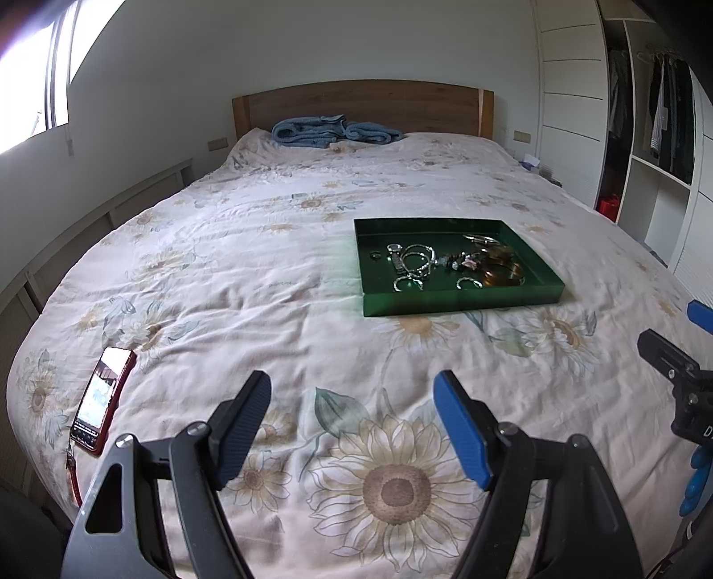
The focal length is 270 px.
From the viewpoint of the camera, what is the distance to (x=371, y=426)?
220 mm

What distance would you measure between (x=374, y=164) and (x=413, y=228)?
0.744 metres

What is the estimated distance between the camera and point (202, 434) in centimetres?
7.0

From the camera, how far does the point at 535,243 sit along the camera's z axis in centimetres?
45.5

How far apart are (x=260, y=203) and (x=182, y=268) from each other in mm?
337

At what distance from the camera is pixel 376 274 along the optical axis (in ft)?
1.280

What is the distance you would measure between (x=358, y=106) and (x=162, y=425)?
6.345ft

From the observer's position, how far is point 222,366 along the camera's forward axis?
0.883 ft

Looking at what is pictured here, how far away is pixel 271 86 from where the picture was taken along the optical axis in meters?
1.412

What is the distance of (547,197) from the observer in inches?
29.71

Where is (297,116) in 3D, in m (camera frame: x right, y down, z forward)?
(-0.376, -1.247, 1.532)

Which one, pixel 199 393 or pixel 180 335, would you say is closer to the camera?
pixel 199 393

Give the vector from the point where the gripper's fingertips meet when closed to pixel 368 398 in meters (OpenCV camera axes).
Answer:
(0.014, 0.055, 0.109)

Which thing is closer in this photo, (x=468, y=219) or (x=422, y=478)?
(x=422, y=478)

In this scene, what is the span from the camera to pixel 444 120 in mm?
1539

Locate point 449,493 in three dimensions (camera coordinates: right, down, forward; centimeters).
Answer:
(7.3, 14.6, 16.0)

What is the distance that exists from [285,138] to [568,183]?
1952 mm

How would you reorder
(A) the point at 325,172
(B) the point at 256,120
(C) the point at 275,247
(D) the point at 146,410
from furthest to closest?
(B) the point at 256,120 → (A) the point at 325,172 → (C) the point at 275,247 → (D) the point at 146,410

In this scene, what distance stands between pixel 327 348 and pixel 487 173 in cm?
107.2

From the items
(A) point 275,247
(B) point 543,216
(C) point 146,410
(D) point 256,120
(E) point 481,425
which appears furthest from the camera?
(D) point 256,120

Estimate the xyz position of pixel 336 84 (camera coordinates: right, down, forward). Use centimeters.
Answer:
(-11.2, -143.6, 141.2)

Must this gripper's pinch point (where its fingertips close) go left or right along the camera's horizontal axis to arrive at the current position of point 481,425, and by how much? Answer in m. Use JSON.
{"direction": "right", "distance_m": 0.044}

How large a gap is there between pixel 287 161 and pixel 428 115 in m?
1.053

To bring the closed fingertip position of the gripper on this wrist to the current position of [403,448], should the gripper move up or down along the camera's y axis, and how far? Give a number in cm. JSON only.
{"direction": "down", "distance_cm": 8.7}

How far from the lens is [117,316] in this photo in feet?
1.102

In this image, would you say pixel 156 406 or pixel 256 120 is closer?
pixel 156 406

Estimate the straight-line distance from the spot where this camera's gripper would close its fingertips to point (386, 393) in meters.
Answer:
0.127
